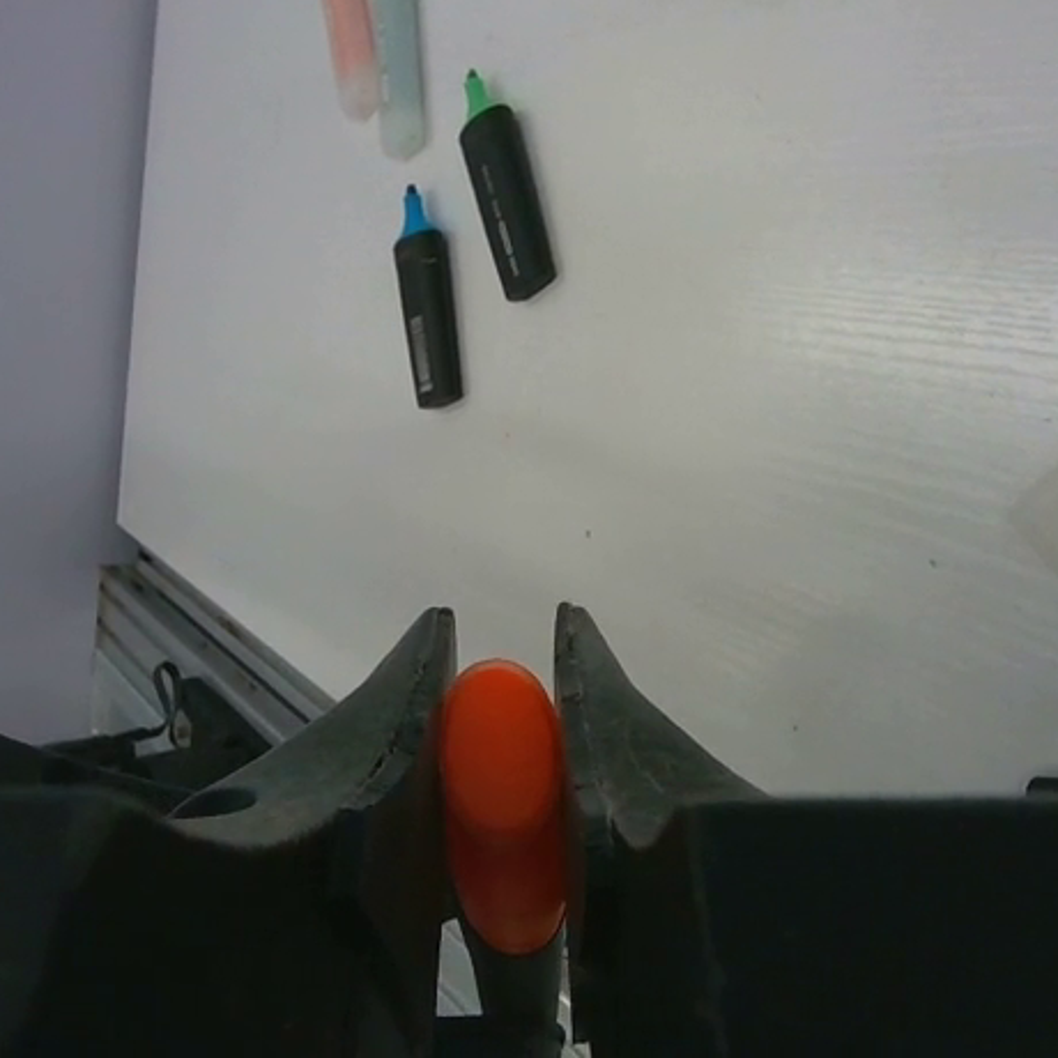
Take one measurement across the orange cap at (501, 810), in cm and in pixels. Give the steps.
Physical size ≈ 3.8 cm
Opposite edges: (501, 661), (501, 951)
Apparent size = 951 - 661 = 290 px
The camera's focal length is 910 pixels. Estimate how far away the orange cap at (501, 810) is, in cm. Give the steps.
Distance = focal length × physical size / apparent size = 910 × 3.8 / 290 = 11.9 cm
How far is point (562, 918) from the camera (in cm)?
11.9
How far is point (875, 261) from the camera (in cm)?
25.0
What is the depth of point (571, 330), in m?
0.34
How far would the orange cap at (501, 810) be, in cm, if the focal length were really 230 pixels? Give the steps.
Distance = focal length × physical size / apparent size = 230 × 3.8 / 290 = 3.0 cm
